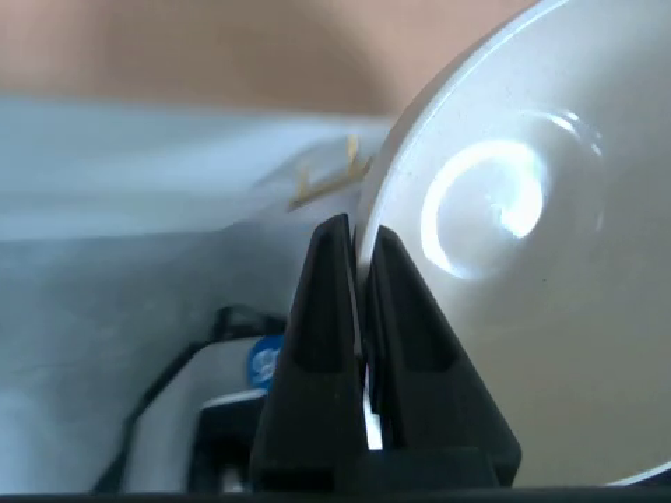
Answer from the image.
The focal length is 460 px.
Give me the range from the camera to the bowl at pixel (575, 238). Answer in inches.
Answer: The depth is 8.3 inches.
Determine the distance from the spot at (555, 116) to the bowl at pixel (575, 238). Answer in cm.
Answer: Straight line: 5.8 centimeters.
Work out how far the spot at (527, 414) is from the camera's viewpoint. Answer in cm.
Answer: 19.2 centimeters, roughly.
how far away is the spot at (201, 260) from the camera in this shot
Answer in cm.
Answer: Maybe 89.1 centimeters.
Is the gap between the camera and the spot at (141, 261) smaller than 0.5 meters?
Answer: no
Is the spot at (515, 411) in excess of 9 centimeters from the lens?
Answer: yes
